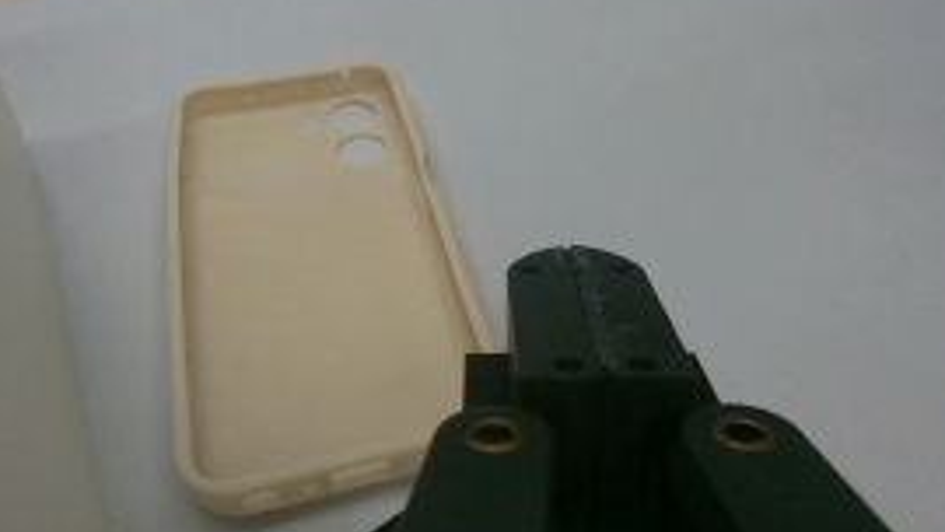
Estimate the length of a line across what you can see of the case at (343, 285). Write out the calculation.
True size: about 9.3 cm
Edges: (173, 310), (464, 268)
Apparent size = sqrt((464 - 173)^2 + (310 - 268)^2) = 294 px
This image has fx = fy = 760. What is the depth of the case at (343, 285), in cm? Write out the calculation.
Distance from the camera = focal length * true size / apparent size = 760 * 9.3 / 294 = 24.0 cm
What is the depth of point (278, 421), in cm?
21.1
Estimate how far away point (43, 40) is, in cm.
37.3
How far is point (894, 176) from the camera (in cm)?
30.0
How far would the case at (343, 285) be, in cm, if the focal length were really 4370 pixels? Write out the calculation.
Distance from the camera = focal length * true size / apparent size = 4370 * 9.3 / 294 = 138.2 cm
